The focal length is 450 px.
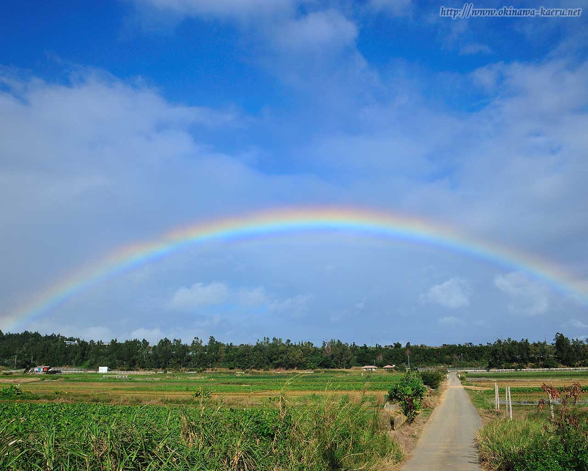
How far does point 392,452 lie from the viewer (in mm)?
14055

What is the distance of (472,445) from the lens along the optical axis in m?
18.6

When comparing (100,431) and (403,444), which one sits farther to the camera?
(403,444)

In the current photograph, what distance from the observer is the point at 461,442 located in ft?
64.7

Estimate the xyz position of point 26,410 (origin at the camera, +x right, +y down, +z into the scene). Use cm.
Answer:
(-1730, 1133, 2939)

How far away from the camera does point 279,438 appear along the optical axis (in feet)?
28.3

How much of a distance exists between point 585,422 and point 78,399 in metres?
48.9

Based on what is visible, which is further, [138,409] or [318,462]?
[318,462]

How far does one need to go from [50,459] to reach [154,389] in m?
63.2

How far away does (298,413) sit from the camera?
9.16 metres

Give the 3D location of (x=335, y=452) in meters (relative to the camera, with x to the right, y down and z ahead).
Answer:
(0.87, 4.55, 9.52)

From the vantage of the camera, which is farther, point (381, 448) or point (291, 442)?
point (381, 448)

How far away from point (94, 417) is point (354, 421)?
6.61 metres

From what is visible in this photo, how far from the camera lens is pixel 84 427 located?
5.83 m

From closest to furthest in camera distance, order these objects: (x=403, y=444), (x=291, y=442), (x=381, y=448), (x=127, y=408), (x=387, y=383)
(x=291, y=442)
(x=381, y=448)
(x=403, y=444)
(x=127, y=408)
(x=387, y=383)

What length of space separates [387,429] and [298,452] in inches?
411

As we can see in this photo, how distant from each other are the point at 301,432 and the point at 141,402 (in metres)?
40.0

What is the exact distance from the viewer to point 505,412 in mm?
25844

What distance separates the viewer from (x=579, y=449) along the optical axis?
33.2 ft

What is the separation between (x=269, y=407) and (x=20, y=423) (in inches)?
193

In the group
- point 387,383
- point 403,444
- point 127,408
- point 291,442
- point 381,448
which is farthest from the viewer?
point 387,383

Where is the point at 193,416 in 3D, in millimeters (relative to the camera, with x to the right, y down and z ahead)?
(-1712, 3078, 7719)

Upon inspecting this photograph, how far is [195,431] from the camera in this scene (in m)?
7.43
